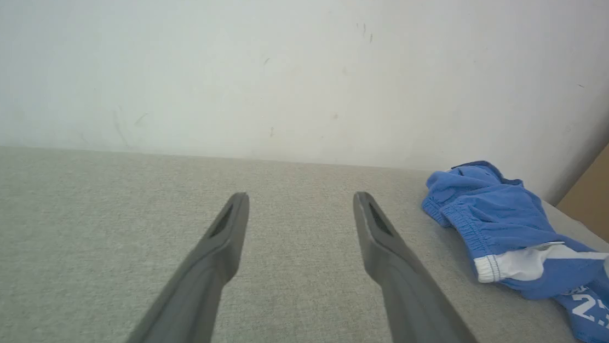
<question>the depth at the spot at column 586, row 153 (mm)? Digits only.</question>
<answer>856</answer>
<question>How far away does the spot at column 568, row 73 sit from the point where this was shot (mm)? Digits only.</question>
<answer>644</answer>
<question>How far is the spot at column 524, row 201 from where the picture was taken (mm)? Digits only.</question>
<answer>290</answer>
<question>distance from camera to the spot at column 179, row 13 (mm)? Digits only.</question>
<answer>391</answer>
